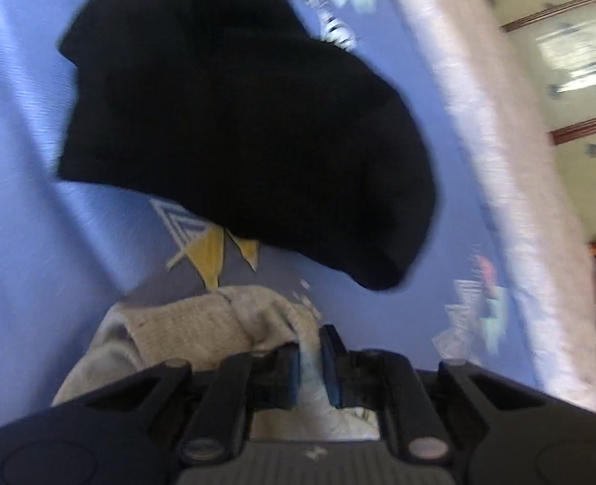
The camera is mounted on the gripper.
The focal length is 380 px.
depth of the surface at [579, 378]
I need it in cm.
72.4
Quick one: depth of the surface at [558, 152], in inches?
62.8
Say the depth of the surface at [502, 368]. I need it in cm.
57.5
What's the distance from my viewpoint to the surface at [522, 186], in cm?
66.5
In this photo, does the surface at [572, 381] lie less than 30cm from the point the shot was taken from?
Nope.
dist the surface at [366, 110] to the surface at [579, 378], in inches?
36.6
